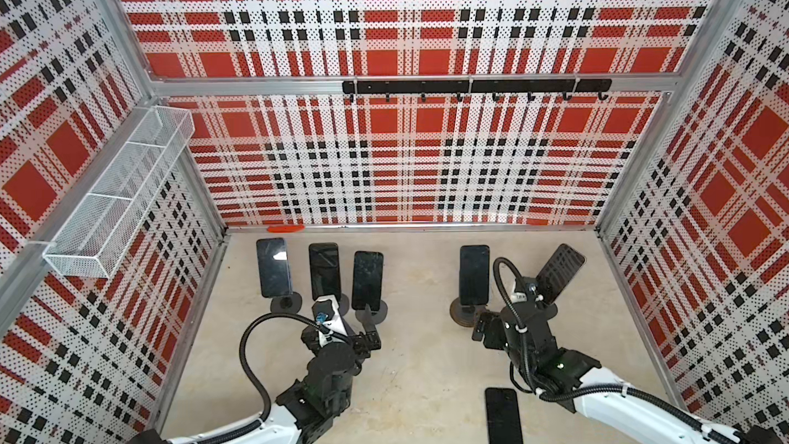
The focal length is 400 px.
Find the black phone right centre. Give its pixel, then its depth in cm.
(468, 255), 93.8 cm
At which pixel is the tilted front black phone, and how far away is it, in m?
(505, 433), 0.843 m
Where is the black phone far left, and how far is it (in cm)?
(268, 249), 99.4 cm
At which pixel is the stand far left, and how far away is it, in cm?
(283, 306), 105.2 cm
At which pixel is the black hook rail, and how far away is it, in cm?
(566, 87), 89.4 cm
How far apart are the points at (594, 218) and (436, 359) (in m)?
0.696
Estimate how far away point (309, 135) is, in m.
1.039
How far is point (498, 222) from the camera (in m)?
1.269
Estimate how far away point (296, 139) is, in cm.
104.9
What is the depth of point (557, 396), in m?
0.590
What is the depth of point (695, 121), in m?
0.898
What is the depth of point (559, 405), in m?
0.609
